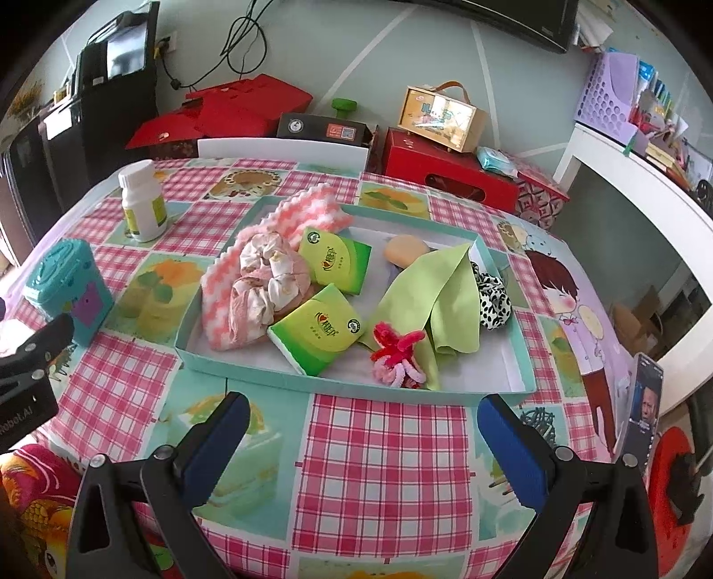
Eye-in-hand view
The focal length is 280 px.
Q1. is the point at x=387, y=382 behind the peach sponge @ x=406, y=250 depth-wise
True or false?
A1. False.

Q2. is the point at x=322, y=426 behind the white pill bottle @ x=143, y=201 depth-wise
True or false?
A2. False.

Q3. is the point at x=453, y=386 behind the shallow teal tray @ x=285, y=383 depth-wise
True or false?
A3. True.

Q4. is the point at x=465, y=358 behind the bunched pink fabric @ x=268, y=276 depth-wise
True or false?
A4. True.

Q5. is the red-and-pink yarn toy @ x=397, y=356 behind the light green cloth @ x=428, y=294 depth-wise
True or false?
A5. False.

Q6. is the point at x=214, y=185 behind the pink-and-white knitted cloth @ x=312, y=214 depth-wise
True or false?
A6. True.

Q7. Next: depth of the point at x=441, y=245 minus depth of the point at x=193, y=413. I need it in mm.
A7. 182 mm.

